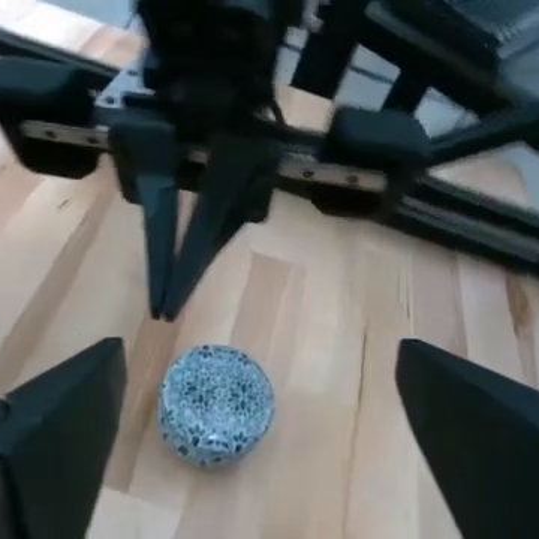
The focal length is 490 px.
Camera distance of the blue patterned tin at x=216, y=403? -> ~26.1 cm
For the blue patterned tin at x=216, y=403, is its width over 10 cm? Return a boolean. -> False
